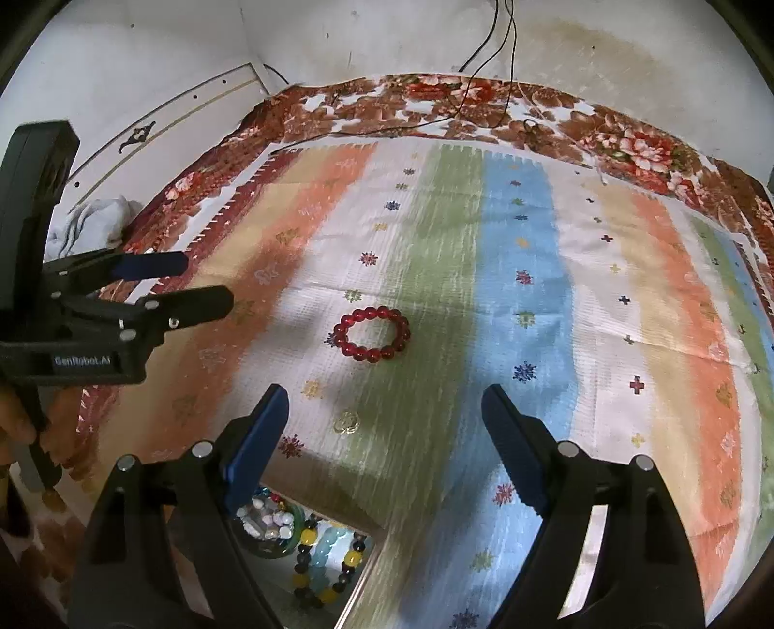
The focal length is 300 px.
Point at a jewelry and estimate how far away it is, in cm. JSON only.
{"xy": [361, 352], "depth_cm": 28.5}
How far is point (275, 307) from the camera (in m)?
0.33
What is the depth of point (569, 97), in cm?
56.6
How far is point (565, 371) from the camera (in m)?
0.24
